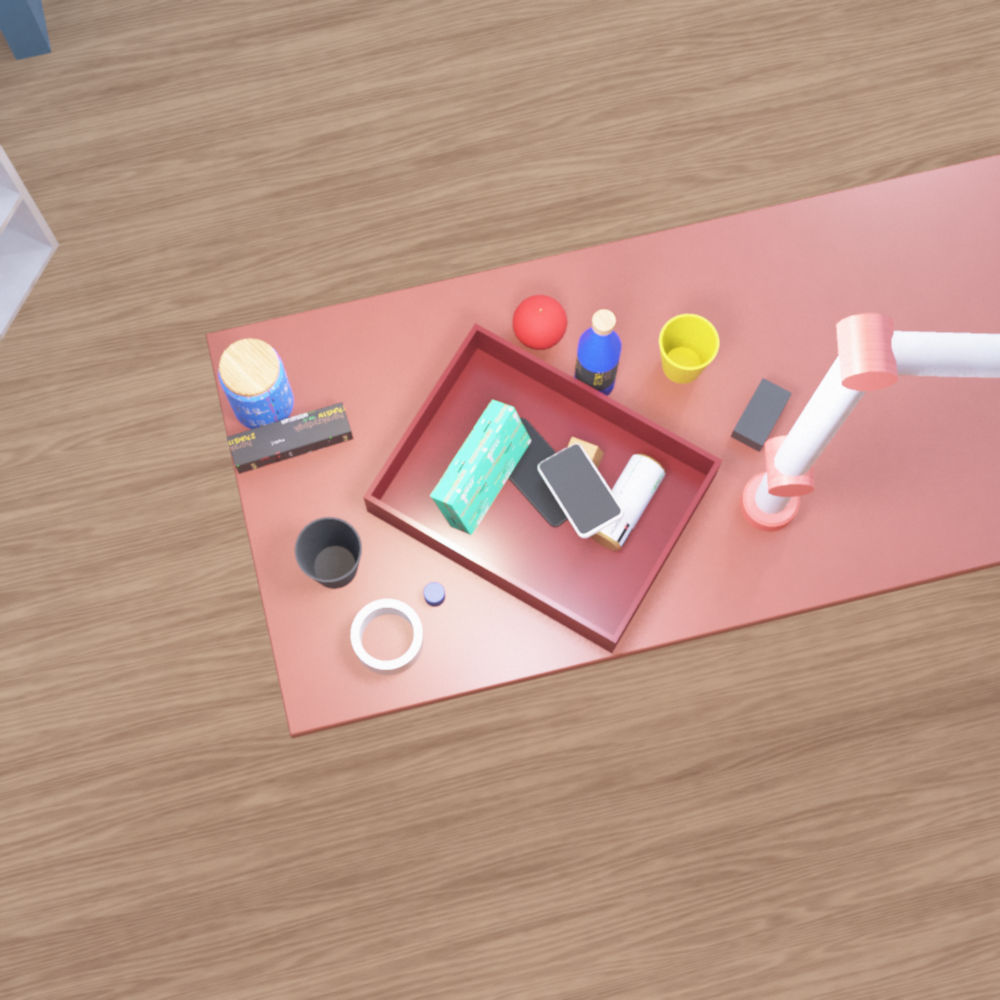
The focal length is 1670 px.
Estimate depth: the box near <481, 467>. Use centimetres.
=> about 229cm
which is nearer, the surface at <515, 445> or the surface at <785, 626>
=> the surface at <515, 445>
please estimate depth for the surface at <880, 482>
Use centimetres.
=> about 239cm
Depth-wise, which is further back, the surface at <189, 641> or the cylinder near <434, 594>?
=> the surface at <189, 641>
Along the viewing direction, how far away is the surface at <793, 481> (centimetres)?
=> about 217cm
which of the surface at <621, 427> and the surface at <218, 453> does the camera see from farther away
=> the surface at <218, 453>
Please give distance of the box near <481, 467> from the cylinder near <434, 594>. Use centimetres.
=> about 19cm
